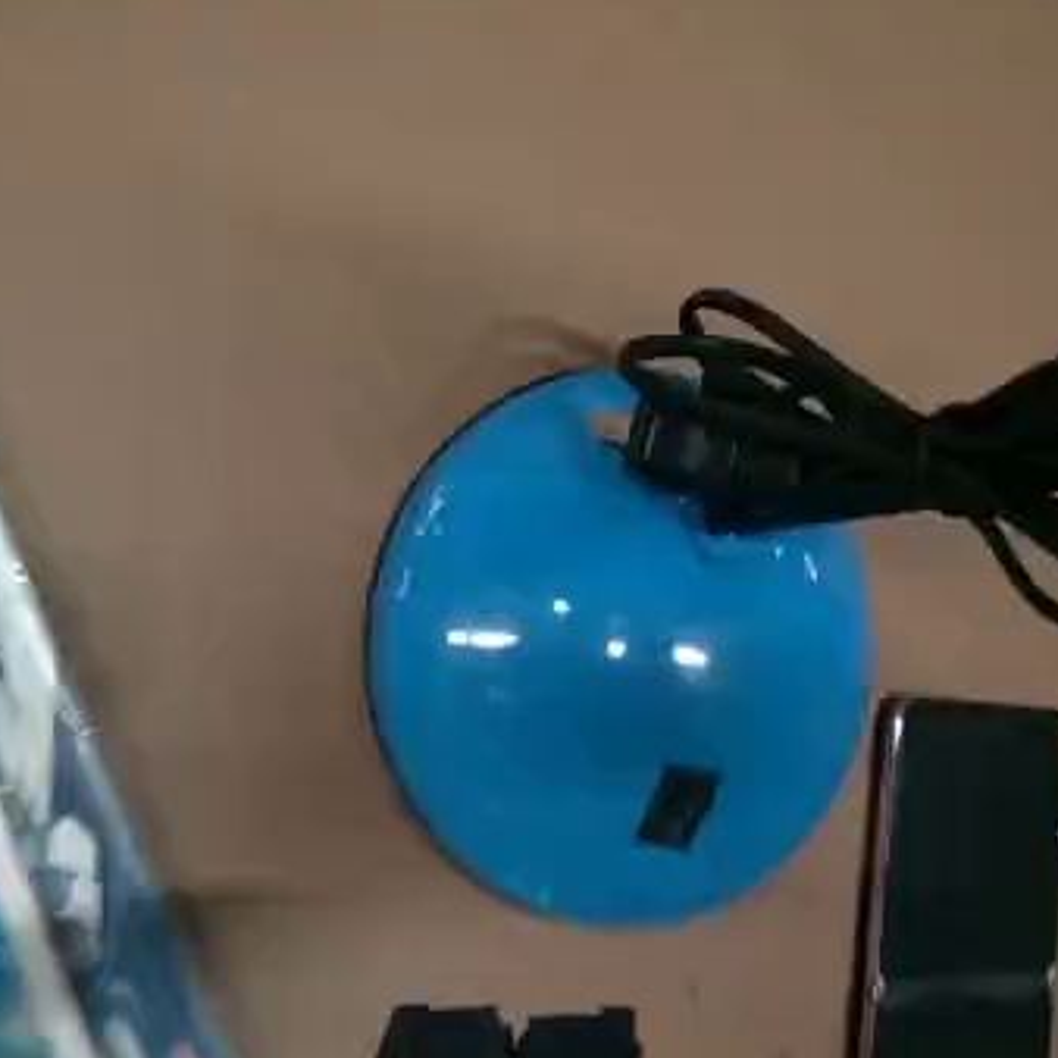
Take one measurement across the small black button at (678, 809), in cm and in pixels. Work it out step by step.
True size ≈ 2.0 cm
Edges: (663, 846), (696, 769)
Size in pixels = √((696 − 663)² + (846 − 769)²) = 84 px
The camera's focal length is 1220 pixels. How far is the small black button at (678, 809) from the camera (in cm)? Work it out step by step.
Depth = focal length × true size / size in pixels = 1220 × 2.0 / 84 = 29.0 cm
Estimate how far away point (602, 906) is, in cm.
29.9
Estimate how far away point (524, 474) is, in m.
0.28
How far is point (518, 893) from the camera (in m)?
0.29
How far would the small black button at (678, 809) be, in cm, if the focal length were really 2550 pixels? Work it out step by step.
Depth = focal length × true size / size in pixels = 2550 × 2.0 / 84 = 60.7 cm
